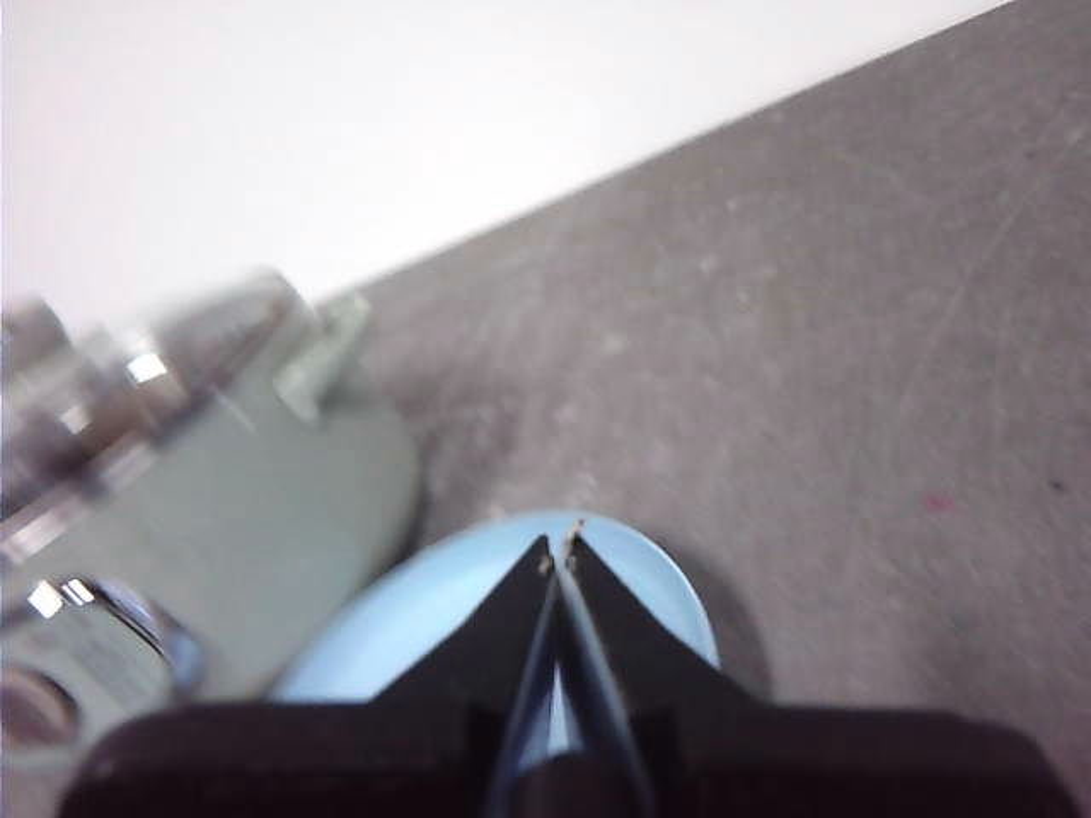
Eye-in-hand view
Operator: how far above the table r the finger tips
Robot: I'd estimate 5.4 inches.
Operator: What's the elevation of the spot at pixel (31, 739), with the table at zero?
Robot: It's 2.9 inches up.
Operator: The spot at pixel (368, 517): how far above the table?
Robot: Its height is 1.8 inches.
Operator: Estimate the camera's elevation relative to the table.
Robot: It's 8.6 inches up.
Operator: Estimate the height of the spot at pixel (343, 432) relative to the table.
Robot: Its height is 3.3 inches.
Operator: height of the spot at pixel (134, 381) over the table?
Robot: It's 4.9 inches up.
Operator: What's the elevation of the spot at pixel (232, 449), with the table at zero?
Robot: It's 4.5 inches up.
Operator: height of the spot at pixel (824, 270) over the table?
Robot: It's 0.0 inches up.
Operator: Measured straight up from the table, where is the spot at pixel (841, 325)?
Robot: It's 0.0 inches up.
